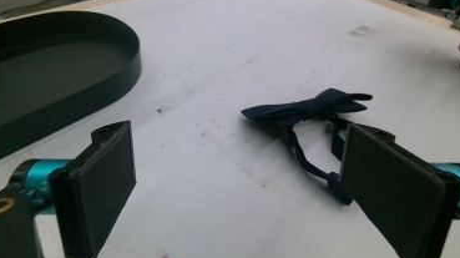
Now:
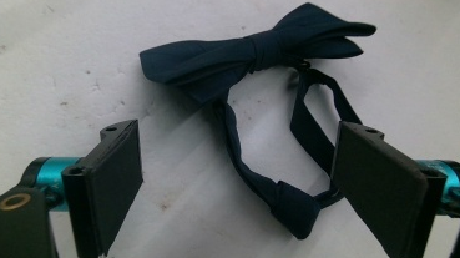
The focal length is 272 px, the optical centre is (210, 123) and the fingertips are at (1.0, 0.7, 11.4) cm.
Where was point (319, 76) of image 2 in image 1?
[344, 124]
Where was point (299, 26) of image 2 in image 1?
[328, 97]
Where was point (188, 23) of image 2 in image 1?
[263, 99]
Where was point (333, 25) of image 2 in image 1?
[346, 95]
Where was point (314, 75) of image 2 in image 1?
[342, 122]
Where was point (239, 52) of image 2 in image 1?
[298, 106]
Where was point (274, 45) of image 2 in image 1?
[316, 104]
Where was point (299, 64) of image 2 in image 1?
[331, 115]
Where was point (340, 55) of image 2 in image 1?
[354, 109]
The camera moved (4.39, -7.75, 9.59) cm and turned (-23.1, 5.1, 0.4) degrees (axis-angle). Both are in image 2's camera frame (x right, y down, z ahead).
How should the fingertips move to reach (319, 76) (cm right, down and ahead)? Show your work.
Same point in image 1: (344, 124)
Lens distortion: small
Without the rotation = (344, 124) rotated by (23.1, -5.1, -0.4) degrees = (324, 10)
Parallax in y = 10 - 76 = -66 px
Pixels from centre = 10 - 123 = -113 px
Depth = (focal length · move down - pixels from centre · move ahead) / parallax = (272 · (-7.75) - (-113) · 9.59) / (-66) = (-2108 - (-1083.67)) / (-66) = -1024.33 / (-66) = 15.5 cm
Right of the camera = (x - centre x) · depth / focal length = (319 - 210) · 15.5 / 272 = 6.2 cm
Down from the camera = (y - centre y) · depth / focal length = (76 - 123) · 15.5 / 272 = -2.7 cm
From the fingertips = (right, down, depth) - fingertips = (6.2, -2.7, 15.5) - (1.0, 0.7, 11.4) = (5.2, -3.4, 4.1) cm
Between the fingers? no
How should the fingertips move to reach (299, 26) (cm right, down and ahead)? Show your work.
Same point in image 1: (328, 97)
Lens distortion: small
Without the rotation = (328, 97) rotated by (23.1, -5.1, -0.4) degrees = (313, -23)
Parallax in y = -23 - 26 = -49 px
Pixels from centre = -23 - 123 = -146 px
Depth = (focal length · move down - pixels from centre · move ahead) / parallax = (272 · (-7.75) - (-146) · 9.59) / (-49) = (-2108 - (-1400.14)) / (-49) = -707.86 / (-49) = 14.4 cm
Right of the camera = (x - centre x) · depth / focal length = (299 - 210) · 14.4 / 272 = 4.7 cm
Down from the camera = (y - centre y) · depth / focal length = (26 - 123) · 14.4 / 272 = -5.1 cm
From the fingertips = (right, down, depth) - fingertips = (4.7, -5.1, 14.4) - (1.0, 0.7, 11.4) = (3.7, -5.8, 3.0) cm
Between the fingers? no
